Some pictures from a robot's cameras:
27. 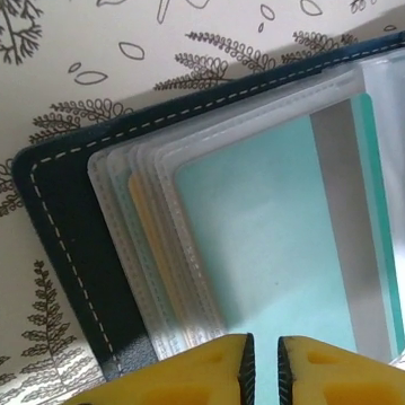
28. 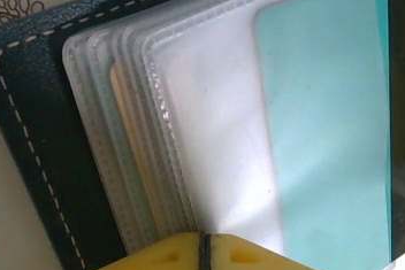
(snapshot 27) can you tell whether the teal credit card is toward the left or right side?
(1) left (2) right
(2)
